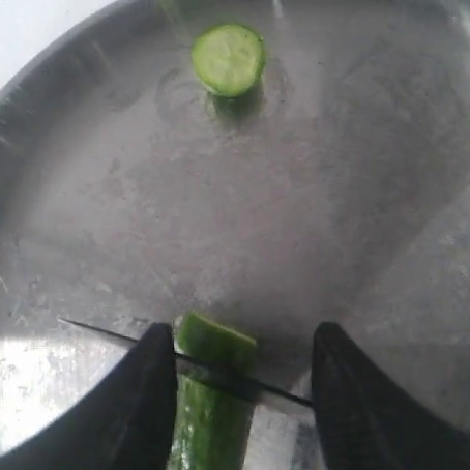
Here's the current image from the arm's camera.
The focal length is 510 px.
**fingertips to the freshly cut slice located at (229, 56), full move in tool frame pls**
Left: 4 millimetres, up: 65 millimetres, forward: 68 millimetres.

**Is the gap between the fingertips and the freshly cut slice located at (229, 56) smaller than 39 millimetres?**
No.

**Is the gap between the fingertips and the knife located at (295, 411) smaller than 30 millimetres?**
No.

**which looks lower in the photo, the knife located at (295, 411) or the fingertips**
The knife located at (295, 411).

